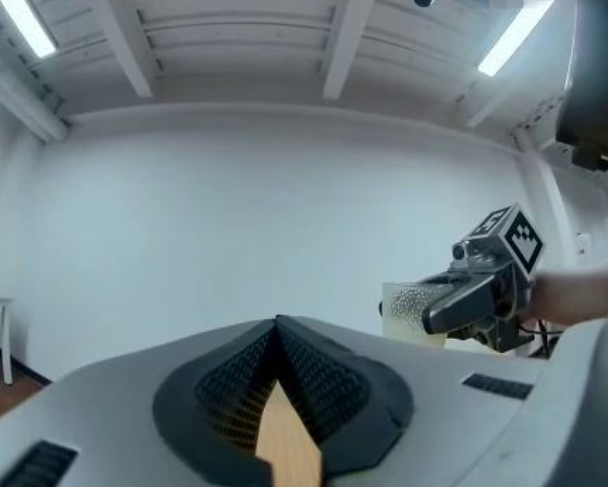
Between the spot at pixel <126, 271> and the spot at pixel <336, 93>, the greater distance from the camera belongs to the spot at pixel <336, 93>.
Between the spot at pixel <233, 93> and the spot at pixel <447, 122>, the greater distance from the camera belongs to the spot at pixel <447, 122>.
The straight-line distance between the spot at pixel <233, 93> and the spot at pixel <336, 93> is 71 cm.
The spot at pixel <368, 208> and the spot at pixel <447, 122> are 112 cm apart.
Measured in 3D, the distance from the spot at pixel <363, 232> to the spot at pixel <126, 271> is 144 cm.
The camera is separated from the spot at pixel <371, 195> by 133 cm.
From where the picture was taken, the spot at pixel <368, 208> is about 131 cm away.
